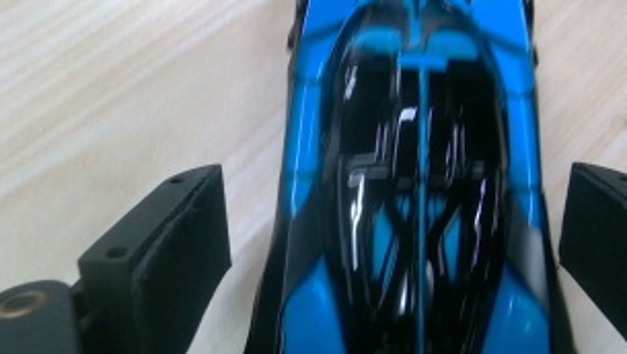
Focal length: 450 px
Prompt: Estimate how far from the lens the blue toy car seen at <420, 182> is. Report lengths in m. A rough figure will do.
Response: roughly 0.08 meters

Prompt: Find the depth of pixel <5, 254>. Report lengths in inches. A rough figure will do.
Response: roughly 5 inches

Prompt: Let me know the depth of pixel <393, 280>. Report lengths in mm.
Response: roughly 78 millimeters

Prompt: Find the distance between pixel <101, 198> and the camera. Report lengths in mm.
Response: roughly 132 millimeters

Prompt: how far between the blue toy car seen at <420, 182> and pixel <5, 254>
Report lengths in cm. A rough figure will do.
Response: roughly 11 centimeters

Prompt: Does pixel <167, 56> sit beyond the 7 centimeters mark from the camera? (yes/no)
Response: yes

